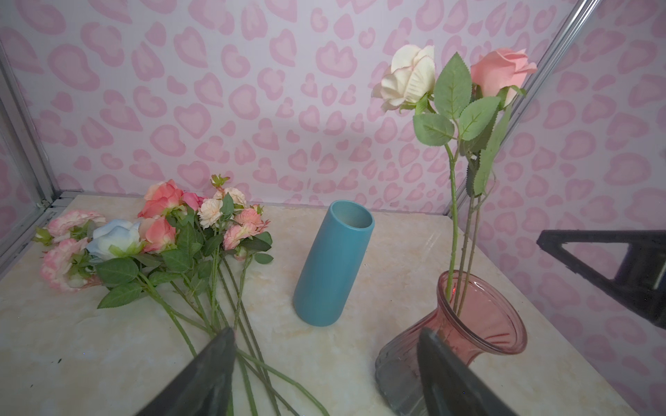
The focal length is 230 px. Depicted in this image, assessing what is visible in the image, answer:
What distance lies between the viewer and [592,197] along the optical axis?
0.583m

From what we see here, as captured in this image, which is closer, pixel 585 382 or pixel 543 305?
pixel 585 382

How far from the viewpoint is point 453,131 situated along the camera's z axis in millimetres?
263

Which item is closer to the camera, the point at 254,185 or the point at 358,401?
the point at 358,401

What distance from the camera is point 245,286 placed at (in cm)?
45.6

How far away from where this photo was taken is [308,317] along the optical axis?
41.1cm

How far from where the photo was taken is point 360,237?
32.6 centimetres

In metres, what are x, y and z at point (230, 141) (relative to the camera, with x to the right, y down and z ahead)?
(-0.233, -0.153, 0.577)

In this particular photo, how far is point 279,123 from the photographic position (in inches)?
23.05

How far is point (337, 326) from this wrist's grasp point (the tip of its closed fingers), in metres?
0.380

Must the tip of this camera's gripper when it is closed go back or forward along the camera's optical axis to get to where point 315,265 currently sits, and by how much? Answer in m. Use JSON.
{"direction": "forward", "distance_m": 0.273}

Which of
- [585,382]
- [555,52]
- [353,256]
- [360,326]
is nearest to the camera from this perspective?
[353,256]

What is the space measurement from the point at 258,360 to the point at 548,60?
0.993 m

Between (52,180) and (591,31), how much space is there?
1.335 metres

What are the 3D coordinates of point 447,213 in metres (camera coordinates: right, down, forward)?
(0.493, 0.021, 0.932)

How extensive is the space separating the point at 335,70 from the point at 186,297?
54.6 cm

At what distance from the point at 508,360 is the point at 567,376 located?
0.444ft

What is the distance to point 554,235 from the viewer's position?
222 mm

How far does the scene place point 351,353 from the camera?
40.8cm

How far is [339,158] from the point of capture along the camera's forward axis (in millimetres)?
685

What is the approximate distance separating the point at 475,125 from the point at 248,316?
0.432 meters

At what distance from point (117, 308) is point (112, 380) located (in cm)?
10.4

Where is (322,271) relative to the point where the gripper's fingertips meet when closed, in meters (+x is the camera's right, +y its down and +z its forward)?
(-0.002, 0.041, 0.266)

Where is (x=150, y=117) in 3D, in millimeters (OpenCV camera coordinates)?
(-378, -184, 505)

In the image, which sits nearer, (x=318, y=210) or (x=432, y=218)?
(x=318, y=210)

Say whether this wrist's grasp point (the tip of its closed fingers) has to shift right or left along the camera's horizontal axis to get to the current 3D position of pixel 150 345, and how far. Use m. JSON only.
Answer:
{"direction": "left", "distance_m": 0.254}

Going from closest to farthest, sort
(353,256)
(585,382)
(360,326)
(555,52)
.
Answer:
1. (353,256)
2. (360,326)
3. (585,382)
4. (555,52)
